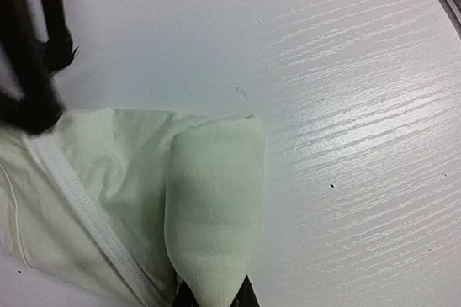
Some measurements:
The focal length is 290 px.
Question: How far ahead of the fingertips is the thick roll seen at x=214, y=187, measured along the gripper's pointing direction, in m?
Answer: 0.014

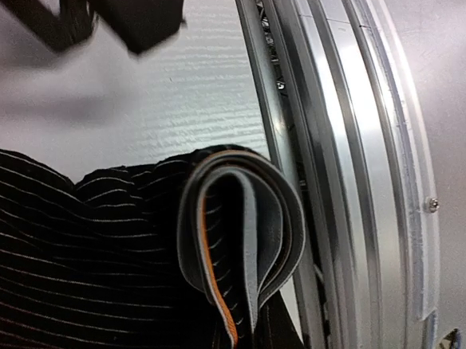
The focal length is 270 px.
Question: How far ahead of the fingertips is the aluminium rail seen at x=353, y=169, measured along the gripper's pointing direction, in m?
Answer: 0.051

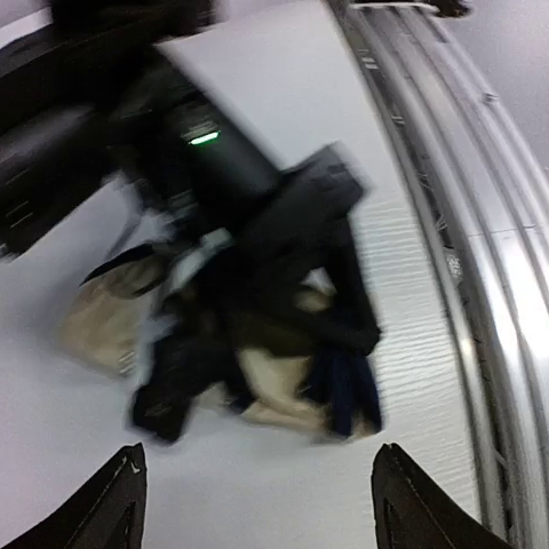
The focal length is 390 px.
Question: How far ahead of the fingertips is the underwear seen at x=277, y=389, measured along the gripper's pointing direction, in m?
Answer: 0.099

